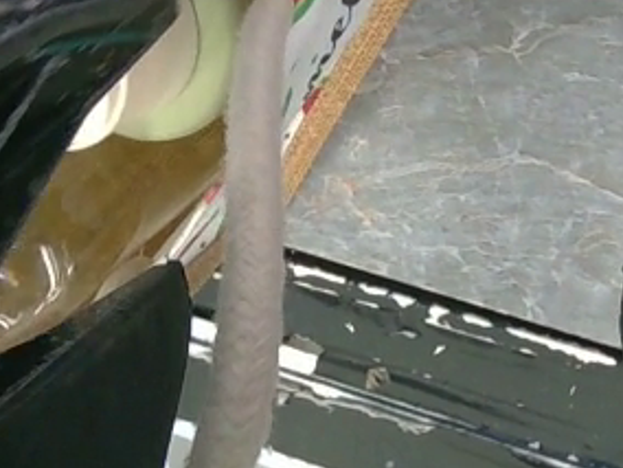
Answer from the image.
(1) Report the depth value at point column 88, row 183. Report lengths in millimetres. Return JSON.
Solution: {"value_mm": 247}
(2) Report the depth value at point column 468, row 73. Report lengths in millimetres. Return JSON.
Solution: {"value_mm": 327}
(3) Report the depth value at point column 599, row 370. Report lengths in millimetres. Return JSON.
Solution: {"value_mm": 362}
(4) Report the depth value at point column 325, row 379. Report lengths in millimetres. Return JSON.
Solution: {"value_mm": 423}
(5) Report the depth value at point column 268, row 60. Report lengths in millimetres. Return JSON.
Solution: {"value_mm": 161}
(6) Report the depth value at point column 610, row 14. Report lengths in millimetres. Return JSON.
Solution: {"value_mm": 297}
